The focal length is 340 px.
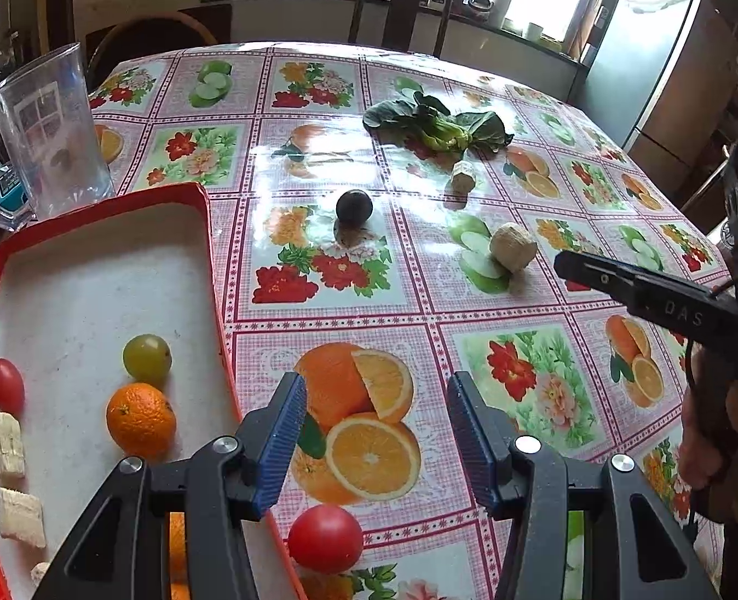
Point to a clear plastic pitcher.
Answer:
(48, 136)

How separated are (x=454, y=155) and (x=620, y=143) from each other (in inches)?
54.29

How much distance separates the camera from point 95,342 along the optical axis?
157 mm

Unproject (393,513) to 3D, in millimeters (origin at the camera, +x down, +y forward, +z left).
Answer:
(105, 142, -12)

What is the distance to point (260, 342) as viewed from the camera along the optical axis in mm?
184

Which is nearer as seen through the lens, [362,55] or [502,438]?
[502,438]

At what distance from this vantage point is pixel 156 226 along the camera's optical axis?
0.208 m

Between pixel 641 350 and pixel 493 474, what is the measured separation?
27.2cm

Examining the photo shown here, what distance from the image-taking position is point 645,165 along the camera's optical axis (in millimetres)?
1042

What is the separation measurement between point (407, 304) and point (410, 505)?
0.402 ft

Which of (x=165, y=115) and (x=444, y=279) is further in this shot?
(x=165, y=115)

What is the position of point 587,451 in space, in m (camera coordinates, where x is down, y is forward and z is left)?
(0.101, 0.172, -0.143)

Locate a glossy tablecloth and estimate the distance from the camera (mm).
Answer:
(502,311), 228 mm

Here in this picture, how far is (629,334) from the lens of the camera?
0.239 metres

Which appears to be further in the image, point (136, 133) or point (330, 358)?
point (136, 133)

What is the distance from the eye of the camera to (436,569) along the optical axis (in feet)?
0.412

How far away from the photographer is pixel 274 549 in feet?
0.389

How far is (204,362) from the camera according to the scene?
16.8cm

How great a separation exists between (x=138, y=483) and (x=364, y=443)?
0.120m
